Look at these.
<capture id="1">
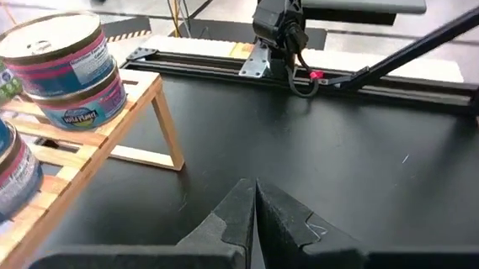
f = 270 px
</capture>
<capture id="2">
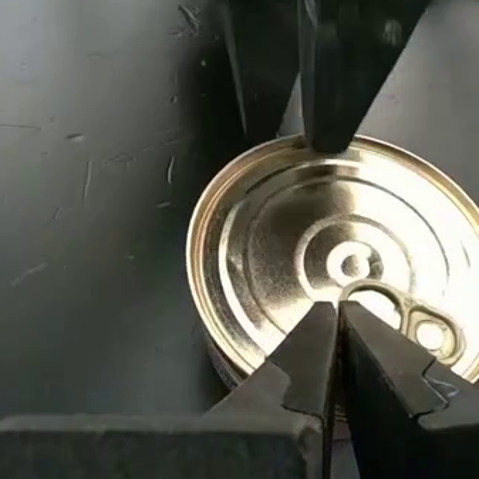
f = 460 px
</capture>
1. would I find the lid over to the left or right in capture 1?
left
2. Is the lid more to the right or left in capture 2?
right
